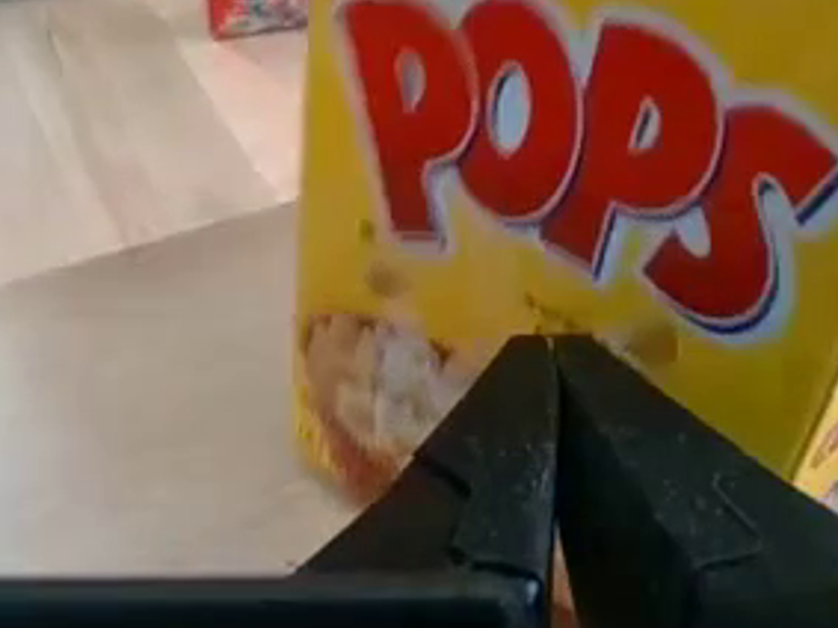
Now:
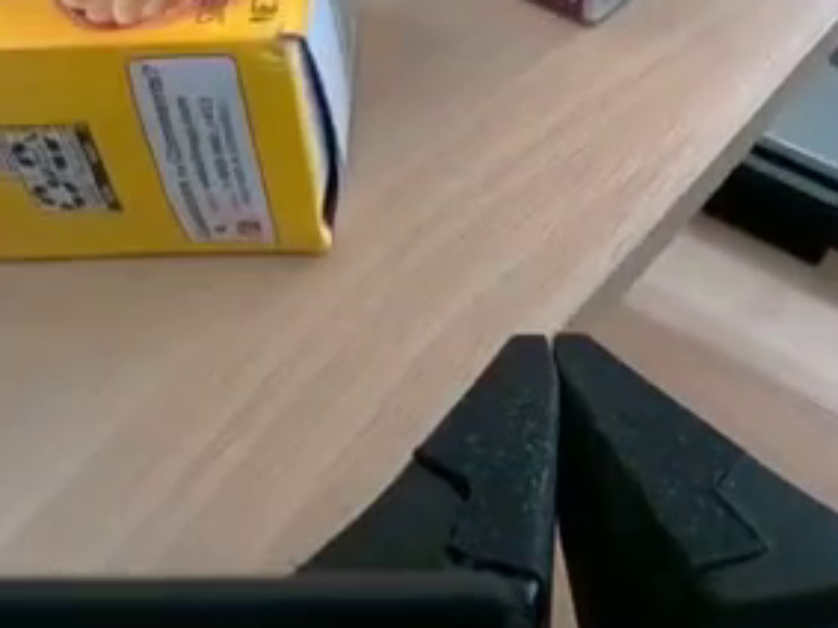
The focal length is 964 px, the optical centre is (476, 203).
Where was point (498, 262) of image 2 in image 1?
out of view
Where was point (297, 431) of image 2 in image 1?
out of view
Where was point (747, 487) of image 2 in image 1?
on the gripper
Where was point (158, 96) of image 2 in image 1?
out of view
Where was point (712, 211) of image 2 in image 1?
out of view
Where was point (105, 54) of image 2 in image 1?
out of view
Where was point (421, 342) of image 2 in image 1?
out of view
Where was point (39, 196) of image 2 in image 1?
out of view
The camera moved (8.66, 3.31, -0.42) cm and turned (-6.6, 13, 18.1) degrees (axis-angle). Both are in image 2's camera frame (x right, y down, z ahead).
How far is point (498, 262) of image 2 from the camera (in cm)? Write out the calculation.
In image 1: out of view, so can't triangulate
Estimated depth ≈ 15.1 cm
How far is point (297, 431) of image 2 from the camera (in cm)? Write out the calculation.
In image 1: out of view, so can't triangulate
Estimated depth ≈ 13.1 cm
